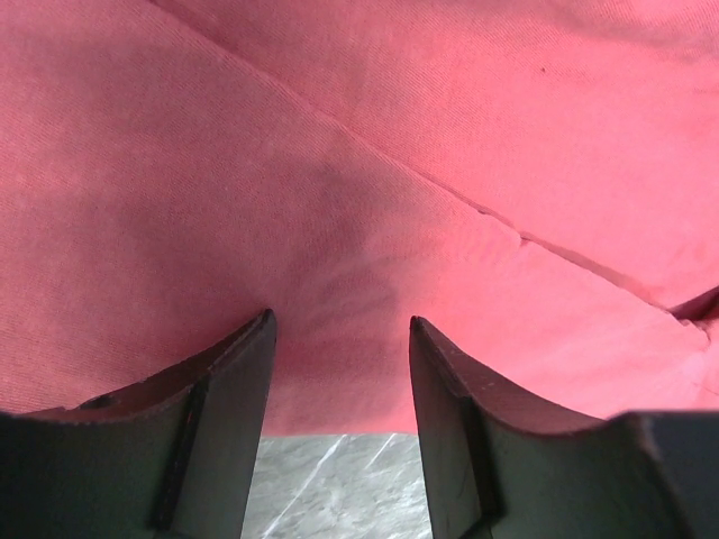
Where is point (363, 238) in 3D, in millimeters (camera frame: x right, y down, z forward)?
(2, -12, 151)

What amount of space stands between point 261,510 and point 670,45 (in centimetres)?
26.3

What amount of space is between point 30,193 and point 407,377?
0.486 ft

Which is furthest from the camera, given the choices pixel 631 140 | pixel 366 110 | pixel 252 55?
pixel 631 140

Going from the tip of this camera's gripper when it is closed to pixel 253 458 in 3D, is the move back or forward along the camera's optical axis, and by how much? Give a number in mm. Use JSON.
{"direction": "back", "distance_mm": 25}

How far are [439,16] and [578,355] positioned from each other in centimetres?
19.1

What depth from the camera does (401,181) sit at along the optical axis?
147mm

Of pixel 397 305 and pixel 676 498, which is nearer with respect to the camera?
pixel 676 498

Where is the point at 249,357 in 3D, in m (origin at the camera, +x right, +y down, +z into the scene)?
(-0.029, 0.023, 0.117)

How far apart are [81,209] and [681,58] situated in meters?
0.224

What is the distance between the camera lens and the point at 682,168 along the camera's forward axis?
214 millimetres

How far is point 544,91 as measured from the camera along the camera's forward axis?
0.509ft

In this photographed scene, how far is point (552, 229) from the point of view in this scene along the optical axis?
0.636ft

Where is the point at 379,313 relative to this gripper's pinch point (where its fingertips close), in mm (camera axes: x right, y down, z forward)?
(14, -1, 23)

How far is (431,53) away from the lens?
0.131 m

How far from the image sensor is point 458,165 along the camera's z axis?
155 millimetres

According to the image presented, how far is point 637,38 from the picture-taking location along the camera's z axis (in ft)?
0.531

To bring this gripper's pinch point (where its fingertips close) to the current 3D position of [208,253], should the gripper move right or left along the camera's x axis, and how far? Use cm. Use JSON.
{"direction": "left", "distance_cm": 3.9}

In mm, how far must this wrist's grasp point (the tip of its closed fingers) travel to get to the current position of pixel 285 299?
21

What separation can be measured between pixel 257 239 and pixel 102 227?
0.139 ft

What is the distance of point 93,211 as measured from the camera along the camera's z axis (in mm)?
115

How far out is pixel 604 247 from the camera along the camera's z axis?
0.717ft

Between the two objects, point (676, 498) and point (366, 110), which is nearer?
point (676, 498)

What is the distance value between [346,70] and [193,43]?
0.133 feet

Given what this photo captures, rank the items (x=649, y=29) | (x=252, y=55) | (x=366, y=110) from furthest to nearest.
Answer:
(x=649, y=29), (x=366, y=110), (x=252, y=55)

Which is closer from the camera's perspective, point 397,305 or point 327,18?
point 327,18

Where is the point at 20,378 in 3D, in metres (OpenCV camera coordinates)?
(-0.097, 0.031, 0.125)
